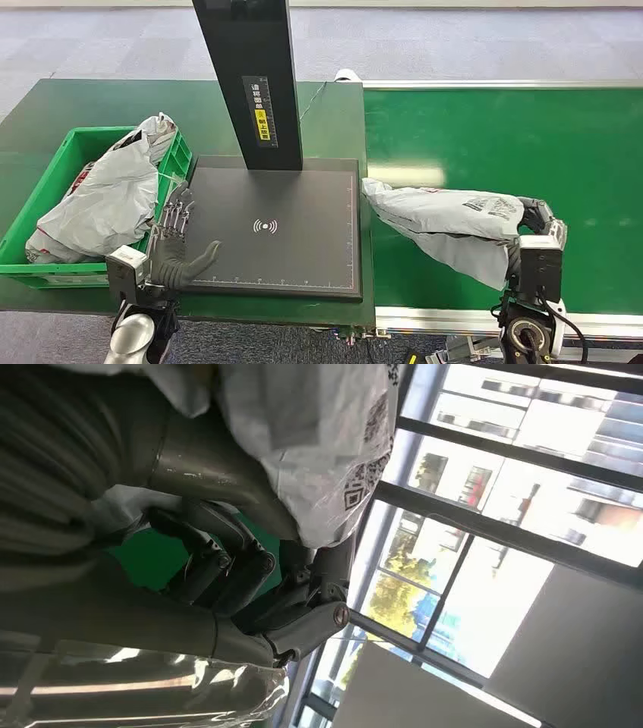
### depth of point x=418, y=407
2.41 meters.

